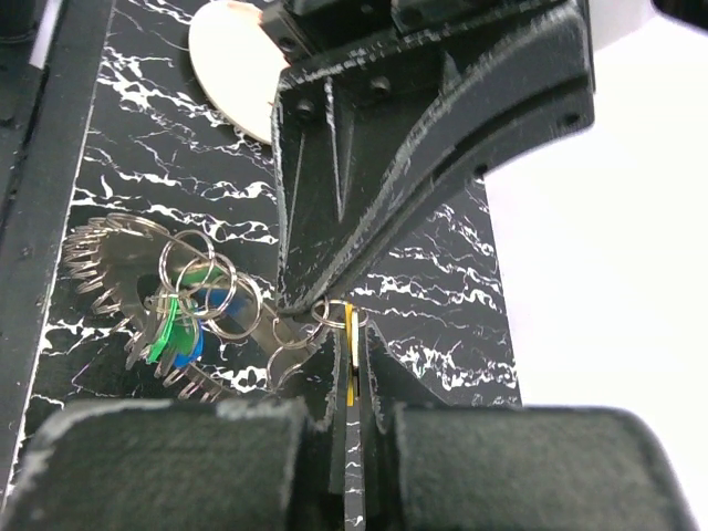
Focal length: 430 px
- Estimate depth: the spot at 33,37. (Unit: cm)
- Somewhere near 39.6 cm.
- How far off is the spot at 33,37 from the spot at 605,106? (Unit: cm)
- Straight line: 81.2 cm.
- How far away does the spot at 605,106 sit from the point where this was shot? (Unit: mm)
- It's 746 mm away.
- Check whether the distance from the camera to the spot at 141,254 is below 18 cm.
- no
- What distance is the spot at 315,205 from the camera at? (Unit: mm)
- Depth: 150 mm.
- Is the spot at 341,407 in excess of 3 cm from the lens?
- yes
